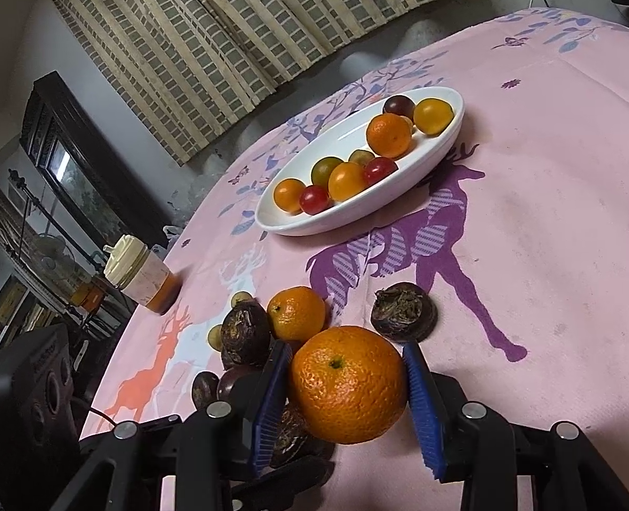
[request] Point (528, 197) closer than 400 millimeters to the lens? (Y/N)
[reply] Y.
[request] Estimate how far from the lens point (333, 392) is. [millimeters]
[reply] Approximately 96 millimeters.
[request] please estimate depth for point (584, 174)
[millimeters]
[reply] Approximately 147 millimeters.
